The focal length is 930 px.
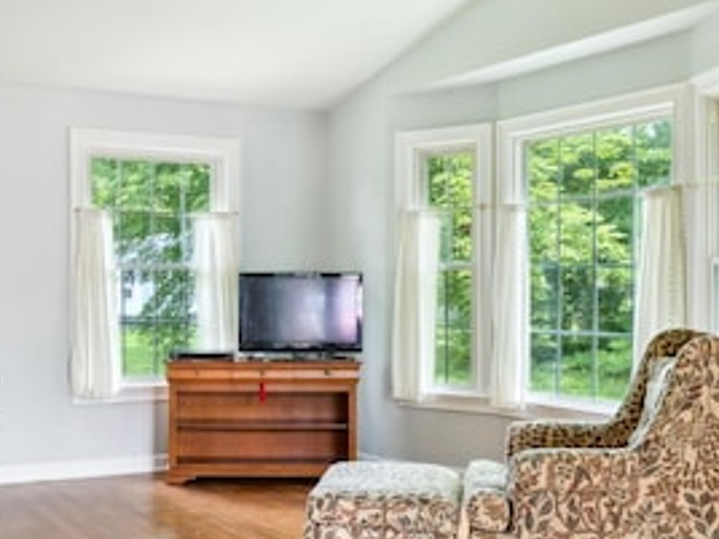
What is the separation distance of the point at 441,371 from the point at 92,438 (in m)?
2.32

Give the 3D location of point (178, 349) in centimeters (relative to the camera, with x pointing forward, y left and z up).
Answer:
(611, 121, -54)

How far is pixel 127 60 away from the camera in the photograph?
552cm

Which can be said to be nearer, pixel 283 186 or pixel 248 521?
pixel 248 521

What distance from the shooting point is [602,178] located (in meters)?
5.46

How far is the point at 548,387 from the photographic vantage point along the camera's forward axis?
5680mm

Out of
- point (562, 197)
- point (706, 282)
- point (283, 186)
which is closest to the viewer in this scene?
point (706, 282)

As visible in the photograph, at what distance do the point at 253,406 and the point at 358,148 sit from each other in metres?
1.94

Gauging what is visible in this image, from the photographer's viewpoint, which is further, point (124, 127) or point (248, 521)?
point (124, 127)

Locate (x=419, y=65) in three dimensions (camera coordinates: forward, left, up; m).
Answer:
(6.07, -0.35, 1.28)

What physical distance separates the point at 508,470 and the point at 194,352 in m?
2.90

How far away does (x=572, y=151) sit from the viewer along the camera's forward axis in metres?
5.64

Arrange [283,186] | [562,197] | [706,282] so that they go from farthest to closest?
1. [283,186]
2. [562,197]
3. [706,282]

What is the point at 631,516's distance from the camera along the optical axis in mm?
3297

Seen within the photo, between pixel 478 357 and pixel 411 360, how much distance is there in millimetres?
442

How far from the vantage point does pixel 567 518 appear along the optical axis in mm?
3324

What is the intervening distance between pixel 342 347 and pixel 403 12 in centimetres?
214

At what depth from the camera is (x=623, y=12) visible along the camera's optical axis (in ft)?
15.7

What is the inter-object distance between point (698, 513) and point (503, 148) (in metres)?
3.05

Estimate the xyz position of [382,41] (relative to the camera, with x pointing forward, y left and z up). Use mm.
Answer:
(5944, -115, 1414)

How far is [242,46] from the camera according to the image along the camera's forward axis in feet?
18.5

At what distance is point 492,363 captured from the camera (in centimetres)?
581
